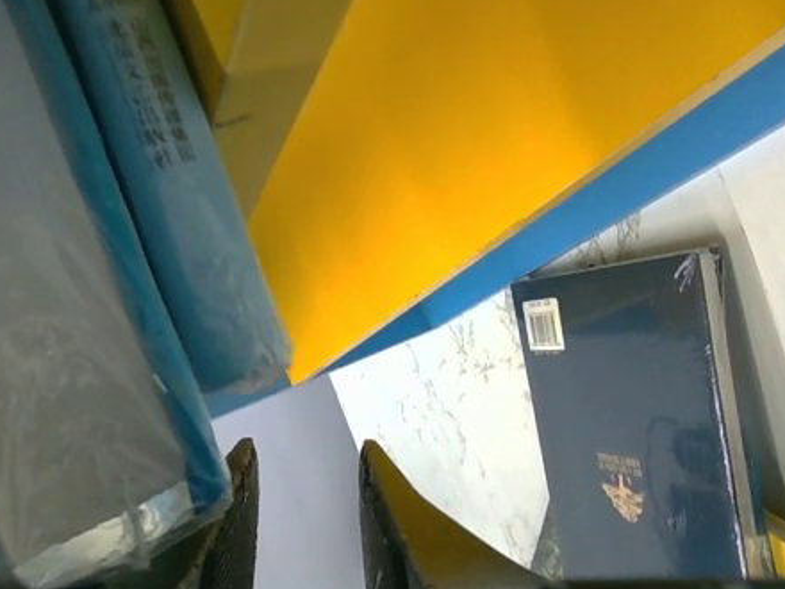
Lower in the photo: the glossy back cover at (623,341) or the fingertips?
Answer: the fingertips
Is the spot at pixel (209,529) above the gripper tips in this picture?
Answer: no
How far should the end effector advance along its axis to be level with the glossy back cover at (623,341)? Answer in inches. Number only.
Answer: 6.5
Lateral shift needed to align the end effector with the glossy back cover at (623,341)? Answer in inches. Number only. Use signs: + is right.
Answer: 6.6
